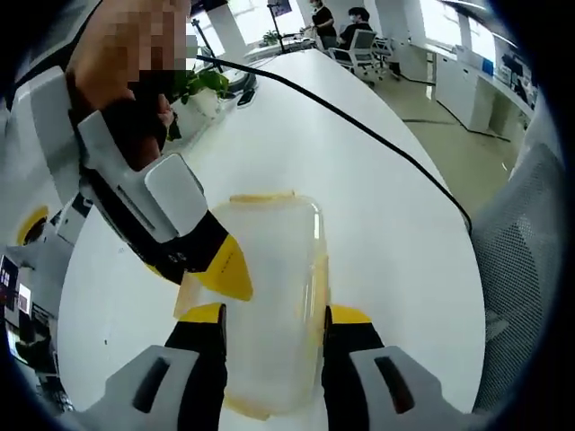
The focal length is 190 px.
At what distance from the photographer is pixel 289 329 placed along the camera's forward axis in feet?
0.548

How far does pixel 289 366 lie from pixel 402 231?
19.1 cm

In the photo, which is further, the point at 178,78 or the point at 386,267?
the point at 178,78

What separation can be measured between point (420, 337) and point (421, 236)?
0.373 ft

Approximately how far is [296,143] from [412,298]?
11.94 inches

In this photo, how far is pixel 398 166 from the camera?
0.241m

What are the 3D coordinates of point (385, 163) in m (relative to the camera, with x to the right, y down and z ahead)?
(0.154, -0.081, 0.250)

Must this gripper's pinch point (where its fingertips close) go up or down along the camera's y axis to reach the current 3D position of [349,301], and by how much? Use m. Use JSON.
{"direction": "down", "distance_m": 0.032}

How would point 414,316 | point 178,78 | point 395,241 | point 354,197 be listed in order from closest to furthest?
point 414,316 → point 395,241 → point 354,197 → point 178,78

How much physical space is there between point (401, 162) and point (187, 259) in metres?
0.298

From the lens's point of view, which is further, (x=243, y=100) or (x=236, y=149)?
(x=243, y=100)

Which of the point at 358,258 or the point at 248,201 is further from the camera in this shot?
the point at 248,201

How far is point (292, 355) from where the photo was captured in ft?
0.495

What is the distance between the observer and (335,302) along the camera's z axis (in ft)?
0.562

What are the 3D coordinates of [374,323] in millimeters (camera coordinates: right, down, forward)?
(87, 102, 147)

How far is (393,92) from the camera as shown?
1893 mm

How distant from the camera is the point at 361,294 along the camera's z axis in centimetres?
16.8

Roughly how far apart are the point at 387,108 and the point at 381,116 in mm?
49

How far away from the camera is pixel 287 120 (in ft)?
1.275

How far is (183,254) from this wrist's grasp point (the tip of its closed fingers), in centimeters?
7.2

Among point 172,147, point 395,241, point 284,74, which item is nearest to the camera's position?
point 395,241

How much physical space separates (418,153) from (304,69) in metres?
0.693

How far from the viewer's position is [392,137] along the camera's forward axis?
0.911 feet

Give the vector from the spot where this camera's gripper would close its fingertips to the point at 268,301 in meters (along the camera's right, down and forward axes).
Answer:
(-0.014, 0.039, 0.066)

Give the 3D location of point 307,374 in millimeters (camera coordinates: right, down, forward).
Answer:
(23, 150, 135)

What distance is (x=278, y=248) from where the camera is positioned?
22.3 cm

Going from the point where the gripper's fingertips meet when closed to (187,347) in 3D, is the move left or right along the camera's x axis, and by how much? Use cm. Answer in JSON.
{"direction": "left", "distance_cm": 3.7}
